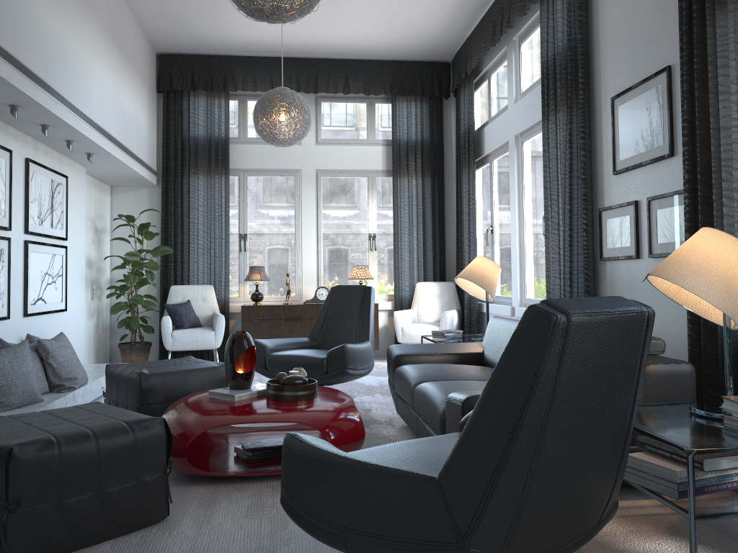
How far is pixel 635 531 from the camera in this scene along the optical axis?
216 cm

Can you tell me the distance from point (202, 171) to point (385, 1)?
2630 mm

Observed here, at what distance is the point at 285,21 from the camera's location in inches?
113

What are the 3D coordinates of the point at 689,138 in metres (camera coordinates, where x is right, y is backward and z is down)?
(1.45, -2.90, -0.51)

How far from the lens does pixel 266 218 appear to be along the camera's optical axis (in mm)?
7018

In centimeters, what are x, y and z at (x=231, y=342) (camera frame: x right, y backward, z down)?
(-66, -308, 44)

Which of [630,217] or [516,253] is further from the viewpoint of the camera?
[516,253]

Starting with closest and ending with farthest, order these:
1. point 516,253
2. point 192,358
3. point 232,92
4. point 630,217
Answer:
1. point 630,217
2. point 192,358
3. point 516,253
4. point 232,92

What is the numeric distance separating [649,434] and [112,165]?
505 centimetres

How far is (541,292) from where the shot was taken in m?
5.09

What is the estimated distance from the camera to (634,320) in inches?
55.1

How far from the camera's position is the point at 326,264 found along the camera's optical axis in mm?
7076

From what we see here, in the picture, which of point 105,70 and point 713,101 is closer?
point 713,101

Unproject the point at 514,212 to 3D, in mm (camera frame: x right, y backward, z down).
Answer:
(1256, -5525, -330)

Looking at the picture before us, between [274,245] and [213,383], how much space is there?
3389 mm

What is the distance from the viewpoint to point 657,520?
225 cm

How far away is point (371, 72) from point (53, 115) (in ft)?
12.7

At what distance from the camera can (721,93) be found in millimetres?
2718

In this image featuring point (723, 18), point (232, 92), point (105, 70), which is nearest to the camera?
point (723, 18)

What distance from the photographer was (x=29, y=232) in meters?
4.39

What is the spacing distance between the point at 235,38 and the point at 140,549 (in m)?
5.41

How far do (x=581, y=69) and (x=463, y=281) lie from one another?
5.50 feet

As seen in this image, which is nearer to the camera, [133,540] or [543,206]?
[133,540]
